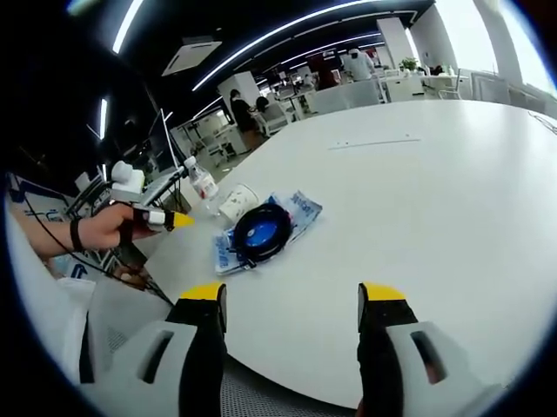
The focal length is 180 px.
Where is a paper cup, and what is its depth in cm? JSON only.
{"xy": [242, 199], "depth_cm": 40.3}
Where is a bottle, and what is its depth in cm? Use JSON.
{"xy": [202, 180], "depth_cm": 43.3}
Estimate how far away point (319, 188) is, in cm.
40.1
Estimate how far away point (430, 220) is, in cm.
21.2
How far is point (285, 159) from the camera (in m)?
0.636
